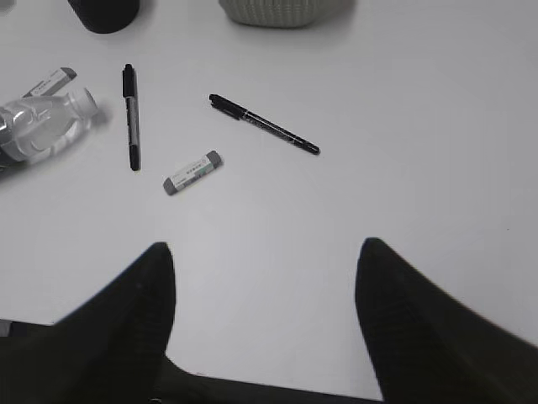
> Are you pointing at the black pen at (238,113) closely enough that the miss is under 31 mm?
A. Yes
B. No
B.
